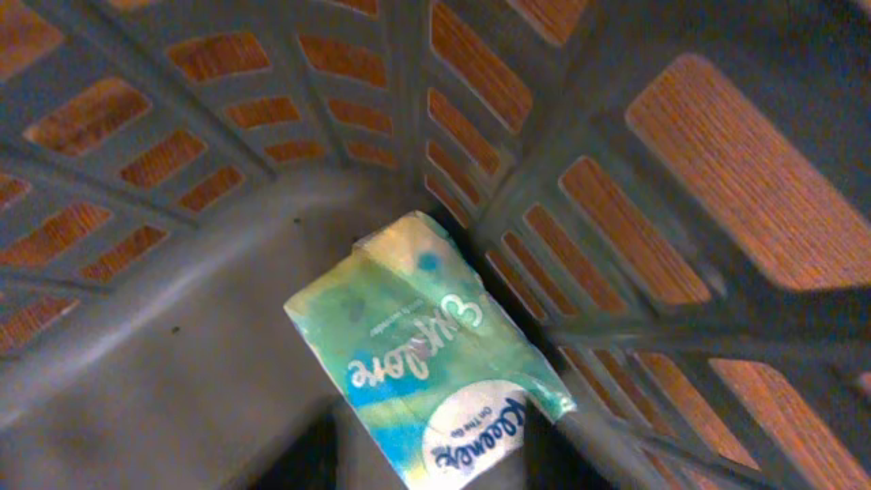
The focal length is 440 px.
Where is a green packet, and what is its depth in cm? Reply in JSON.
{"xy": [433, 365], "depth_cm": 13.0}
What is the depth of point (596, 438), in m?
0.14
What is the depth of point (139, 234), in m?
0.14
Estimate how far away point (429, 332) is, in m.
0.13
